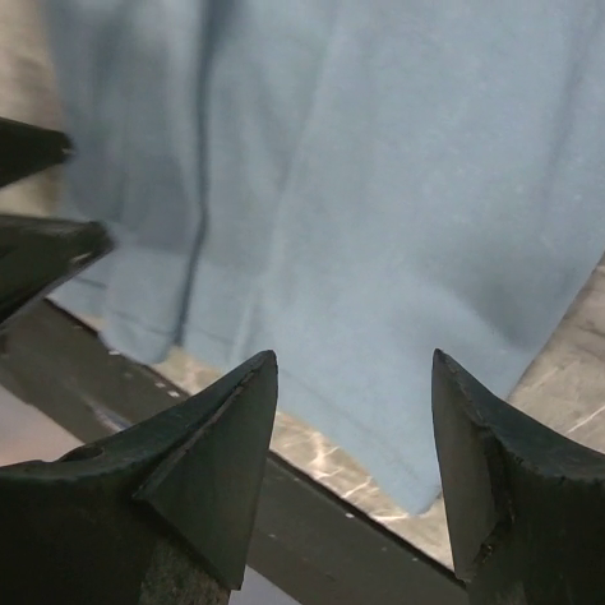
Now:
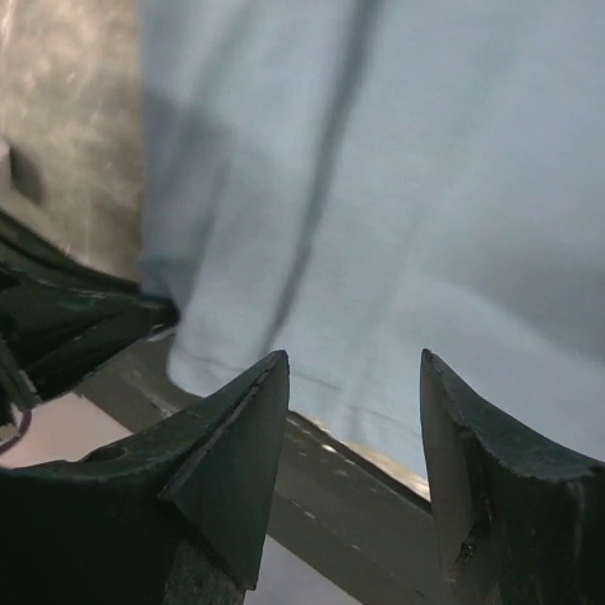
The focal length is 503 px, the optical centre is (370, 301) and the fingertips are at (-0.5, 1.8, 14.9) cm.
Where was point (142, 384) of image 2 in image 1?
[78, 389]
